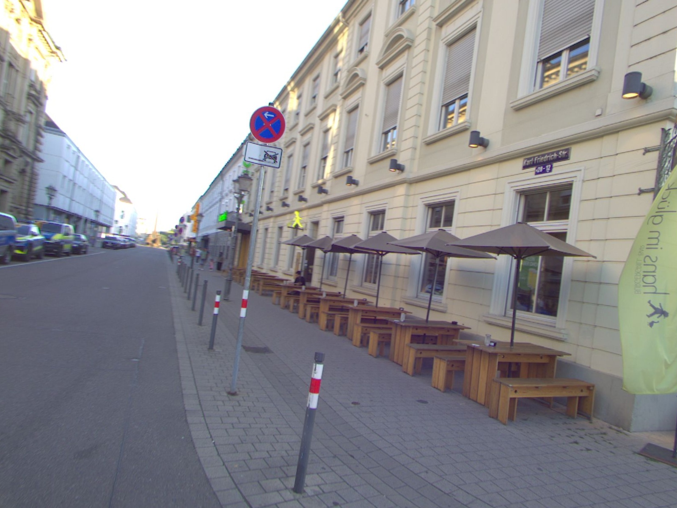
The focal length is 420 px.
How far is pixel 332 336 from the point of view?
32.7ft

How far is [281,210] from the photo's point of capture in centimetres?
2337

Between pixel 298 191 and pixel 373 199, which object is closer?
pixel 373 199

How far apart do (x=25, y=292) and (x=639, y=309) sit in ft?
38.5

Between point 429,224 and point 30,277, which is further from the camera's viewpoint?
point 30,277

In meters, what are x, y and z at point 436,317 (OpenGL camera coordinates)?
(2.18, -1.37, -9.27)

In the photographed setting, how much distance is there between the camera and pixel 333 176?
51.9 ft

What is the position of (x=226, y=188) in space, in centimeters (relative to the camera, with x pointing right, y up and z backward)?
(-1353, 756, -5065)

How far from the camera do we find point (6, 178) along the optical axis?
3098cm

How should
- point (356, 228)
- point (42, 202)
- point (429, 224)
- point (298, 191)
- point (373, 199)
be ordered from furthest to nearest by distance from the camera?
point (42, 202) → point (298, 191) → point (356, 228) → point (373, 199) → point (429, 224)

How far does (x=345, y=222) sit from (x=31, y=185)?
3722 cm

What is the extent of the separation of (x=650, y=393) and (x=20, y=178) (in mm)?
45593

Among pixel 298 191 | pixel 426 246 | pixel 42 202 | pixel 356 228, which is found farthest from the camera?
pixel 42 202

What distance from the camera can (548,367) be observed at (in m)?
5.93

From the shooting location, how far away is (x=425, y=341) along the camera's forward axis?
7852 millimetres

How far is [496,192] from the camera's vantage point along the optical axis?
8038 mm

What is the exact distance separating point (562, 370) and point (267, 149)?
5205mm

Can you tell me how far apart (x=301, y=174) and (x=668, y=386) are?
1837cm

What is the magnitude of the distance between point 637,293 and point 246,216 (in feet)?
103

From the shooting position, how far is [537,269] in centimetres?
720

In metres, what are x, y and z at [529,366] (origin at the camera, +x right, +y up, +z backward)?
(2.87, -1.64, -6.22)

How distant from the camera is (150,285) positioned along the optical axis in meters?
16.3

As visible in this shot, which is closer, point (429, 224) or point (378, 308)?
point (378, 308)
